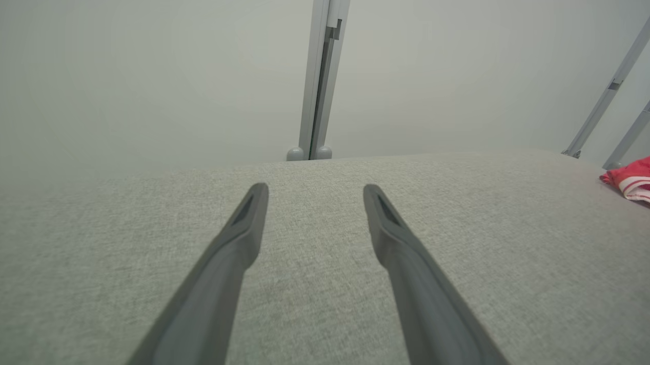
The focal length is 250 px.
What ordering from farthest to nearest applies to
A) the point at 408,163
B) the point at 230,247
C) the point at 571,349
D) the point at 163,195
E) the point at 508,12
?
the point at 508,12, the point at 408,163, the point at 163,195, the point at 571,349, the point at 230,247

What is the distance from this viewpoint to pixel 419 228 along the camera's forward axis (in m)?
0.18

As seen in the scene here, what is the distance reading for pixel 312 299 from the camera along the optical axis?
126 mm

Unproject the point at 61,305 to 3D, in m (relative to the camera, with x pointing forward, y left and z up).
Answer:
(0.108, 0.120, -0.056)

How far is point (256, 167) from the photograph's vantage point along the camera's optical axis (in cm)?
25.0

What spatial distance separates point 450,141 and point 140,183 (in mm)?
743

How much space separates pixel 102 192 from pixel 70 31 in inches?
12.88

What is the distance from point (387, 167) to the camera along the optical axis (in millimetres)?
280

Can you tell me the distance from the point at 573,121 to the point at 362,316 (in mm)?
1213

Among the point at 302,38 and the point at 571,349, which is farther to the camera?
the point at 302,38

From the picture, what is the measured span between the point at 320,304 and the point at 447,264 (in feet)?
0.28

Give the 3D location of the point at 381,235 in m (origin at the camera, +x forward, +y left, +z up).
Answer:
(0.080, -0.018, -0.017)

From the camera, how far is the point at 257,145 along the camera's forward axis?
524mm

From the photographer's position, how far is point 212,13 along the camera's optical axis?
14.75 inches

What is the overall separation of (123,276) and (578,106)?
1275mm

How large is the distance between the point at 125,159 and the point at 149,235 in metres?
0.40

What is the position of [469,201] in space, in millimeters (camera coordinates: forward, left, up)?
(225, -131, -17)

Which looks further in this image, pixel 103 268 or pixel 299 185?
pixel 299 185

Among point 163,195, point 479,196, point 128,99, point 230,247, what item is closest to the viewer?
point 230,247

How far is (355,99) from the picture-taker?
545 millimetres

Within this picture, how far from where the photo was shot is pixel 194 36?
383mm

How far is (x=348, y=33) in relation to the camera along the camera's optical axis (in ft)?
1.52

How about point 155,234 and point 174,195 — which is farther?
point 174,195
